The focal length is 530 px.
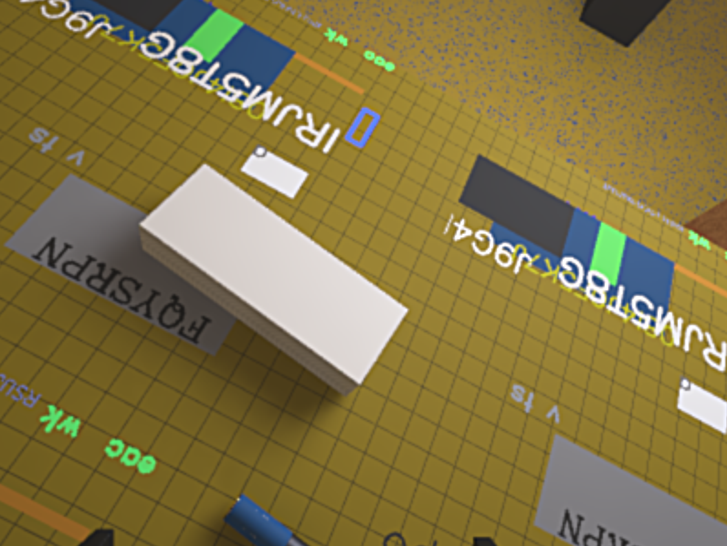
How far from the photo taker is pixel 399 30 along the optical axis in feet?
4.696

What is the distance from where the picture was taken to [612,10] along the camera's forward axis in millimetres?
1619

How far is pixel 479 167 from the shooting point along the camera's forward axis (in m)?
0.395

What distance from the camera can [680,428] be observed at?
350mm

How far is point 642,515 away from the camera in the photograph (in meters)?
0.315

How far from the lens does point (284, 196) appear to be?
33.6cm

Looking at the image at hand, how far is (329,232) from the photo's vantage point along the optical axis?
13.18 inches

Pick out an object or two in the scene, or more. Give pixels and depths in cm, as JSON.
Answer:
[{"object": "battery", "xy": [274, 539], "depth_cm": 24.0}, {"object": "block", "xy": [273, 278], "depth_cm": 27.9}]

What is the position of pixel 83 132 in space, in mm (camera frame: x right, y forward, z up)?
(-168, 314, 84)

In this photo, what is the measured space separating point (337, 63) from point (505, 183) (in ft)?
0.500

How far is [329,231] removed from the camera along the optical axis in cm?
33.5

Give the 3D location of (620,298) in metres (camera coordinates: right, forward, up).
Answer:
(0.179, 0.381, -0.018)
